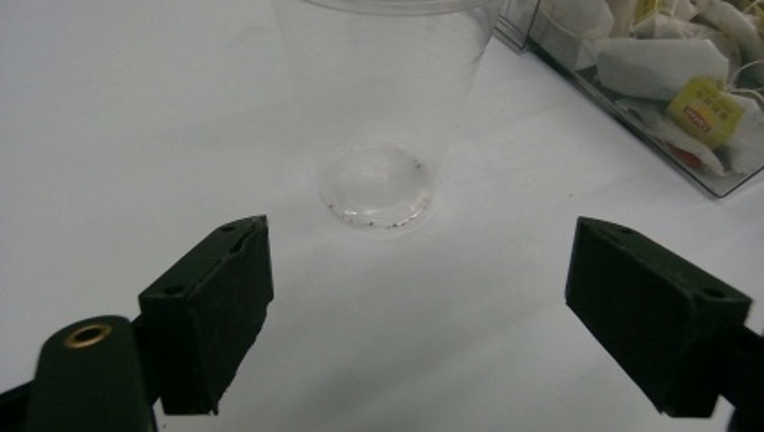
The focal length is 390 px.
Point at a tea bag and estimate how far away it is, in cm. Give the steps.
Location: (645, 67)
Edge pixels: (596, 68), (726, 71)
Apparent span = sqrt((726 - 596)^2 + (71 - 68)^2) = 130 px
Real span: about 5.6 cm
Distance from the camera = focal length * real span / apparent span = 390 * 5.6 / 130 = 16.8 cm
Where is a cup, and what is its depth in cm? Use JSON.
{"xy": [382, 54], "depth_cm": 8.7}
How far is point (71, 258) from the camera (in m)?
0.146
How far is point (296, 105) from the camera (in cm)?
20.3
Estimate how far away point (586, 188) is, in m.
0.178
